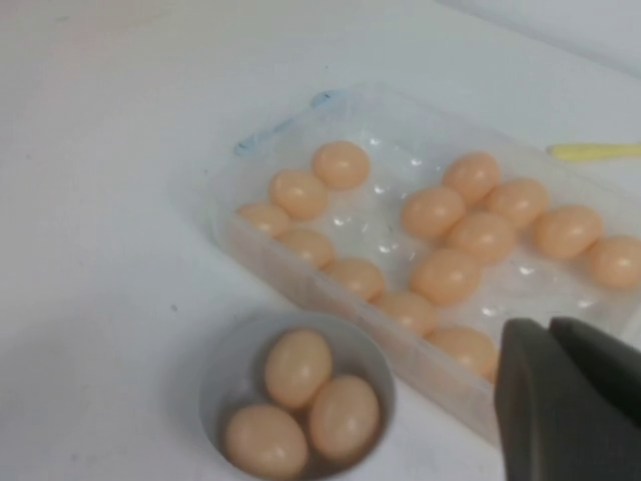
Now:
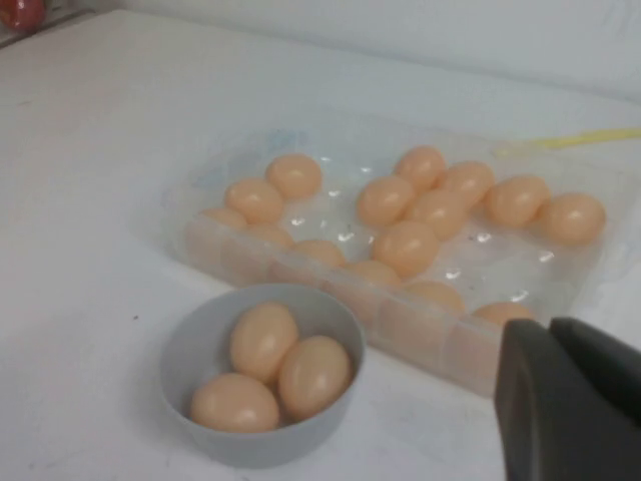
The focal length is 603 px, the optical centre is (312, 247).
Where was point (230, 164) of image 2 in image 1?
[278, 145]
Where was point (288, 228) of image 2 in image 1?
[330, 230]
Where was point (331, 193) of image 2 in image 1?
[376, 190]
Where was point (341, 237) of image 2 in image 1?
[382, 249]
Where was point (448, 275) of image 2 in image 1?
[485, 310]
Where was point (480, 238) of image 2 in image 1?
[523, 271]
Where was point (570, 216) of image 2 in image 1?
[619, 263]
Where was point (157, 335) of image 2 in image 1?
[194, 332]
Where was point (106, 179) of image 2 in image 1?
[150, 134]
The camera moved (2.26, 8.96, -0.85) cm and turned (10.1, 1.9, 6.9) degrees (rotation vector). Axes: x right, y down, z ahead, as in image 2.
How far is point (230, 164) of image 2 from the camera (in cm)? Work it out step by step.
In image 1: (278, 145)
Lens distortion: small
With the camera's turn undone = (278, 145) rotated by (-10.1, -1.9, -6.9) degrees = (253, 258)
Shift in y = 258 - 164 = 94 px
Pixels from centre = 258 - 247 = 11 px
Depth = (focal length * move down - pixels from centre * move ahead) / shift = (603 * 8.96 - 11 * (-0.85)) / 94 = (5402.88 - (-9.35)) / 94 = 5412.23 / 94 = 57.6 cm
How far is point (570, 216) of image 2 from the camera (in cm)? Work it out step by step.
In image 1: (619, 263)
Lens distortion: small
With the camera's turn undone = (619, 263) rotated by (-10.1, -1.9, -6.9) degrees = (605, 333)
Shift in y = 333 - 216 = 117 px
Pixels from centre = 333 - 247 = 86 px
Depth = (focal length * move down - pixels from centre * move ahead) / shift = (603 * 8.96 - 86 * (-0.85)) / 117 = (5402.88 - (-73.1)) / 117 = 5475.98 / 117 = 46.8 cm
